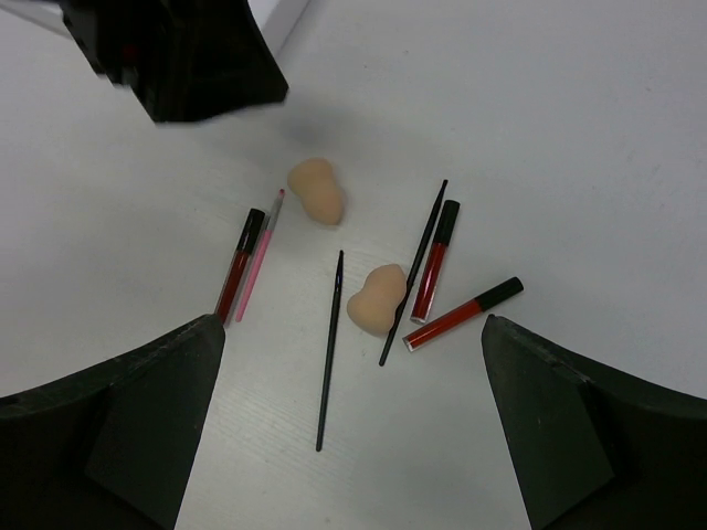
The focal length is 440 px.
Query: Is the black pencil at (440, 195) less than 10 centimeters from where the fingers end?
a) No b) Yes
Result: a
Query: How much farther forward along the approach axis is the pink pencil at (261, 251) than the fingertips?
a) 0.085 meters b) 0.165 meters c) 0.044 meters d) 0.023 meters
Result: b
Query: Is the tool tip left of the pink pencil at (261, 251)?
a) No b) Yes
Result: a
